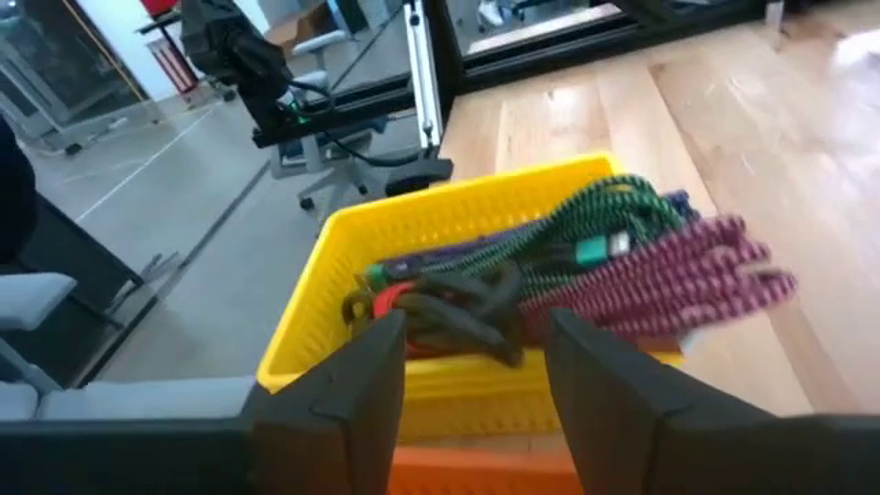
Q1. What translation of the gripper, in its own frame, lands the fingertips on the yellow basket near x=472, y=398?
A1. 0.2 cm to the right, 5.1 cm down, 3.7 cm forward

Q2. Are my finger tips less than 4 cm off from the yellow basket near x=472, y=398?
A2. no

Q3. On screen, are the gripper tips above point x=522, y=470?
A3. yes

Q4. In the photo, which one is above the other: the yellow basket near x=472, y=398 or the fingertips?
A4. the fingertips

